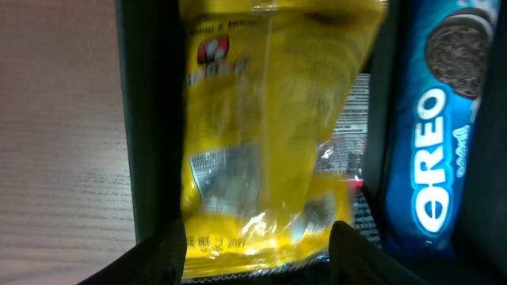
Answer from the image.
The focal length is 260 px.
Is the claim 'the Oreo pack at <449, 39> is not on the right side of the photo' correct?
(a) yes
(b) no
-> (b) no
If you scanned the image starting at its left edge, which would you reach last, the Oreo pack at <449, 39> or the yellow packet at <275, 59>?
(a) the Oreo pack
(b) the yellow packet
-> (a) the Oreo pack
